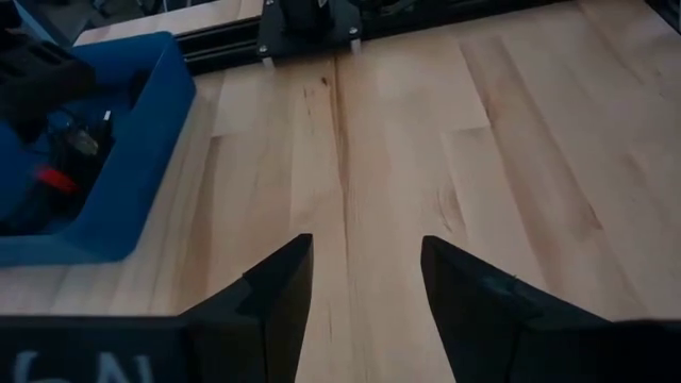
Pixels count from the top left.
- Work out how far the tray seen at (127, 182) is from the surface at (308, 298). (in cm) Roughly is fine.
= 28
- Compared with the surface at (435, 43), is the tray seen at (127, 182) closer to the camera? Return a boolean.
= True
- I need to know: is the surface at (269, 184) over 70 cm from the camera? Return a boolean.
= False
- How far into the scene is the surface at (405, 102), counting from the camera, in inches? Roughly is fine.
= 14
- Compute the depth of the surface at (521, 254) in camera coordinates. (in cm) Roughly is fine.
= 24
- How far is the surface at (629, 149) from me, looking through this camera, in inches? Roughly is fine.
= 11
